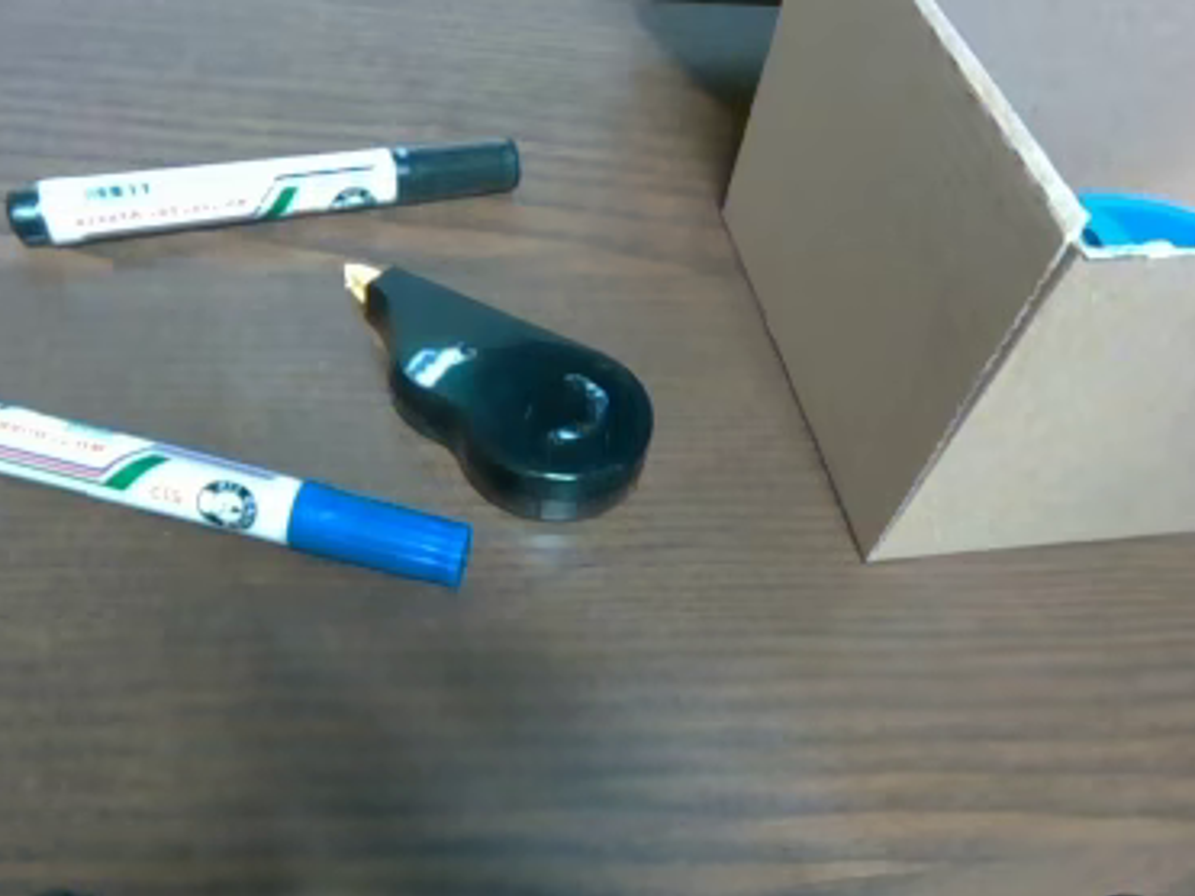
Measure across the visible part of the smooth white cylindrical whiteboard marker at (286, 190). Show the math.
True size ~ 14.0 cm
Edge pixels: (7, 216), (520, 169)
Size in pixels = sqrt((520 - 7)**2 + (216 - 169)**2) = 515 px
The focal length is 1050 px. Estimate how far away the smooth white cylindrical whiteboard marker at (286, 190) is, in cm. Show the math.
Depth = focal length * true size / size in pixels = 1050 * 14.0 / 515 = 28.5 cm
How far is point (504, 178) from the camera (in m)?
0.312
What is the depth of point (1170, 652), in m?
0.259
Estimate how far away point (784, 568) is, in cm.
25.5
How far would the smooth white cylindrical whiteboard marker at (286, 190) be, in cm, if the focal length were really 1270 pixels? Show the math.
Depth = focal length * true size / size in pixels = 1270 * 14.0 / 515 = 34.5 cm
